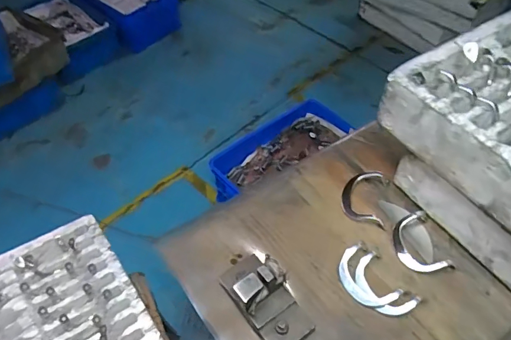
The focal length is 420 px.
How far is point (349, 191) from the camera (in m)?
0.65
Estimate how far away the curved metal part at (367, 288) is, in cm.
56.7
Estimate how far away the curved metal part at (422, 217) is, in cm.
61.1
